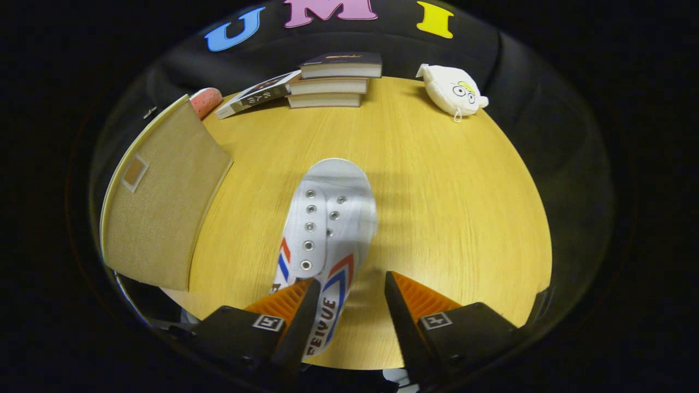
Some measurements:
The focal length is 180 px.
**Question:** In the actual world, the surface at (309, 298) is how far from the surface at (301, 320)?
A) 207 mm
B) 28 mm
C) 54 mm
D) 106 mm
**Answer:** B) 28 mm

**Question:** In the actual world, the surface at (410, 296) is how far from the surface at (240, 260)?
A) 199 mm
B) 360 mm
C) 110 mm
**Answer:** A) 199 mm

**Question:** In the actual world, the surface at (450, 269) is how far from the surface at (241, 120)?
A) 301 mm
B) 983 mm
C) 1776 mm
D) 544 mm
**Answer:** D) 544 mm

**Question:** How much farther into the scene does the surface at (440, 262) lie than the surface at (410, 296)?
A) 69 mm
B) 140 mm
**Answer:** A) 69 mm

**Question:** For the surface at (241, 120) and the surface at (240, 260), how much farther from the camera is the first?
A) 107 mm
B) 163 mm
C) 70 mm
D) 46 mm
**Answer:** B) 163 mm

